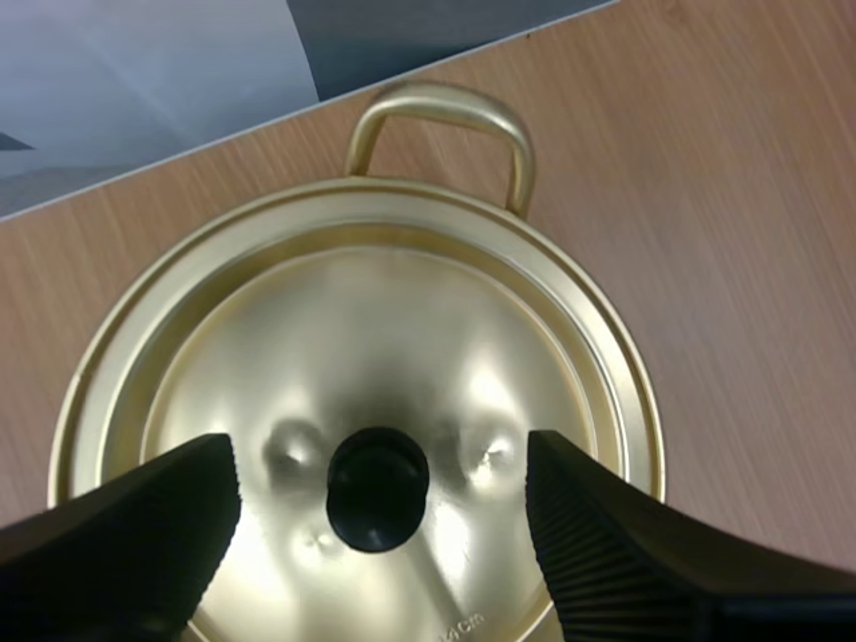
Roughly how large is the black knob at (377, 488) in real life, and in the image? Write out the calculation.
True size ≈ 3.0 cm
Edge pixels: (377, 428), (377, 551)
Apparent size = 551 − 428 = 123 px
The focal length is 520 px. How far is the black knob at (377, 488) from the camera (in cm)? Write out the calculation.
Distance from the camera = focal length × true size ÷ apparent size = 520 × 3.0 ÷ 123 = 12.7 cm
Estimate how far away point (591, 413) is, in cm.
16.0
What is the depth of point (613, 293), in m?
0.229
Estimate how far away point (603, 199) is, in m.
0.231
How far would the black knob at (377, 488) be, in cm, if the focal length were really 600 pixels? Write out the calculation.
Distance from the camera = focal length × true size ÷ apparent size = 600 × 3.0 ÷ 123 = 14.6 cm
